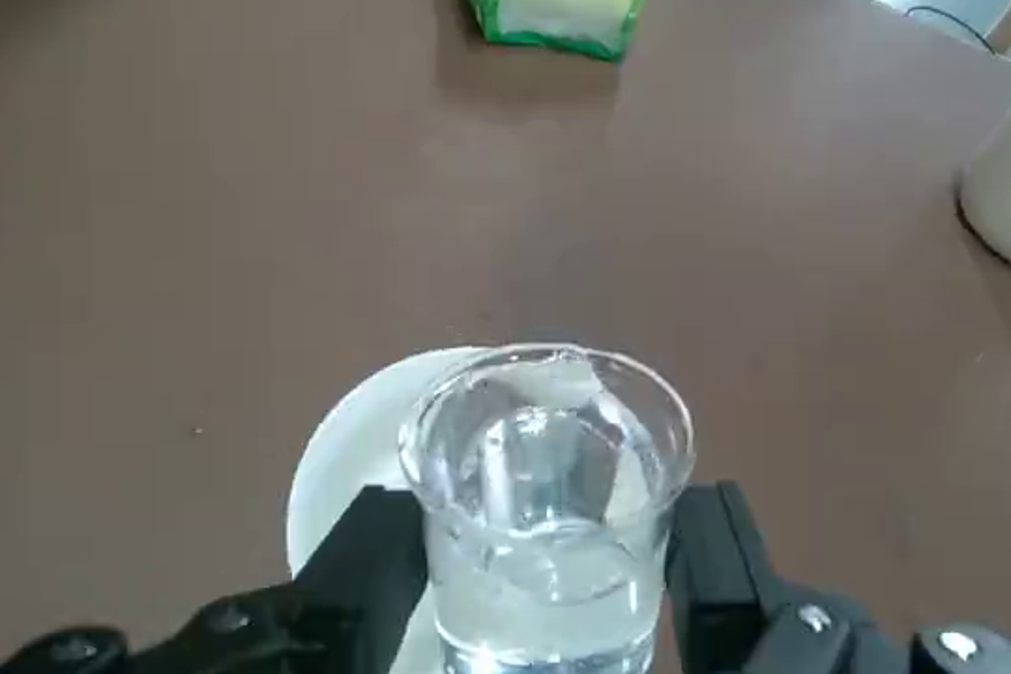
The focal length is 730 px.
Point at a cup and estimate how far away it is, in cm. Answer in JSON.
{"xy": [547, 455], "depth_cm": 14.4}
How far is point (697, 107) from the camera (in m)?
0.489
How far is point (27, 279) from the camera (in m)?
0.279
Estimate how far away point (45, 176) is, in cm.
30.9
